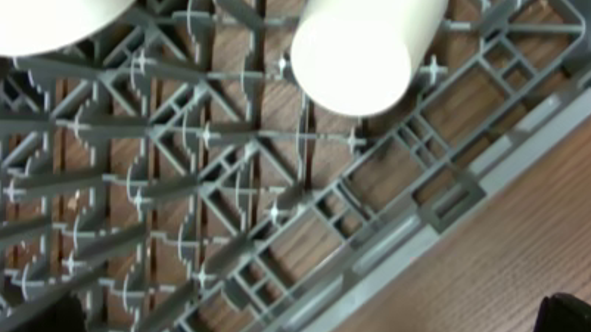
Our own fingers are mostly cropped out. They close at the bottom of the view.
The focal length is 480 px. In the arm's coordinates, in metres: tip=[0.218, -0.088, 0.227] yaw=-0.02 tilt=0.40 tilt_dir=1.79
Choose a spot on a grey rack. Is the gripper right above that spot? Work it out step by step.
Grey rack: pixel (588, 6)
Spot straight below the gripper: (346, 181)
Error right in the picture ≈ 0.141 m
Error up in the picture ≈ 0.108 m
Picture right, in the arm's axes = (cos(yaw), sin(yaw)) = (cos(-0.02), sin(-0.02)) = (1.000, -0.020)
Picture up, in the arm's axes = (-sin(yaw), cos(yaw)) = (0.020, 1.000)
Move = error right × picture right + error up × picture up = 0.141 × (1.000, -0.020) + 0.108 × (0.020, 1.000) = (0.143, 0.105) m
Goal = tip + move = (0.218, -0.088) + (0.143, 0.105) = (0.361, 0.017) m
Distance to move = √(0.143² + 0.105²) = 0.177 m
Lined up (within 0.02 m)? 0.177 ≥ 0.02, so no
